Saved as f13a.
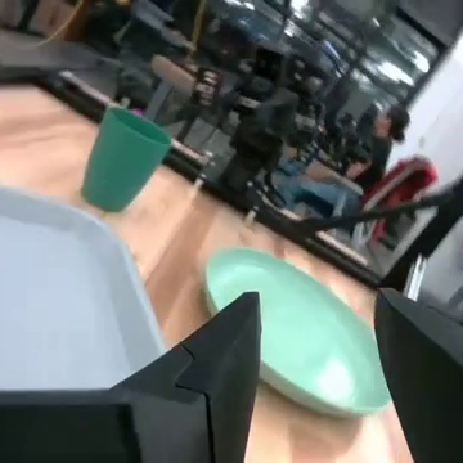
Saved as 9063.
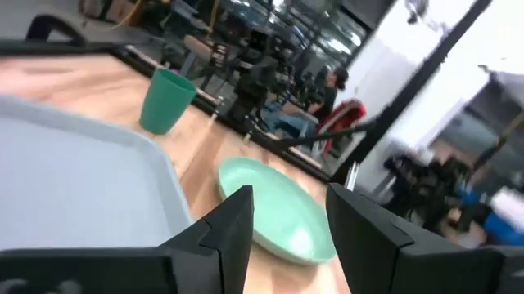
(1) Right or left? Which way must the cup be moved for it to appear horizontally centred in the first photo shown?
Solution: right
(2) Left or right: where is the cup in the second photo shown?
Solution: left
